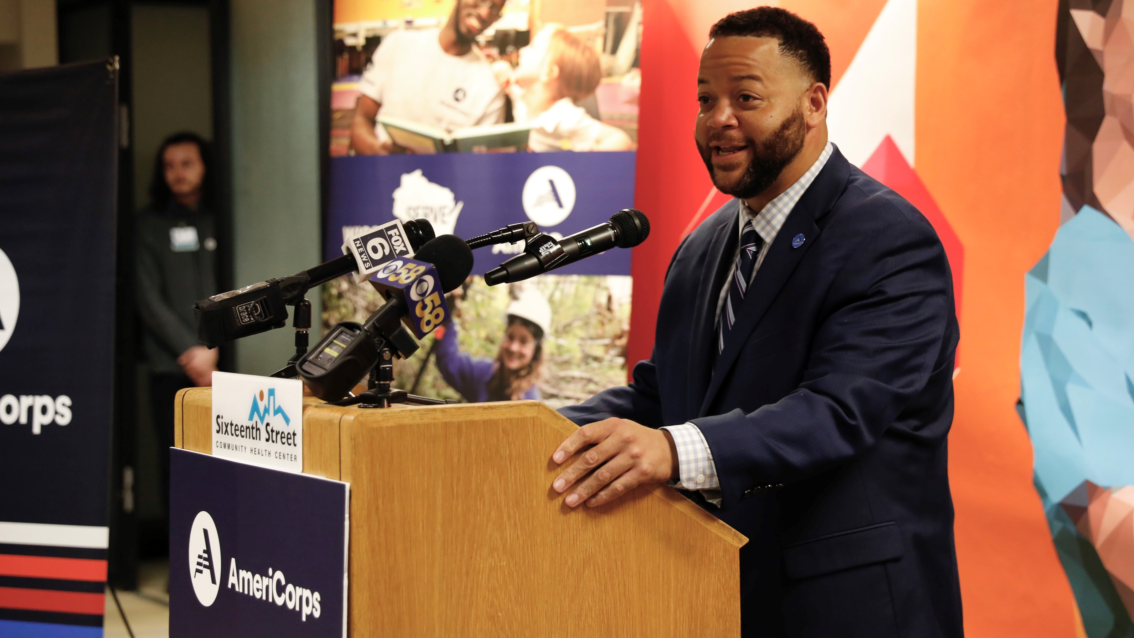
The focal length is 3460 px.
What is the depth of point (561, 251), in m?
5.85
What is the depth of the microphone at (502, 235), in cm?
586.2
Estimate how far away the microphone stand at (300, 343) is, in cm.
576.4
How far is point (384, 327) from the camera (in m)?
5.49
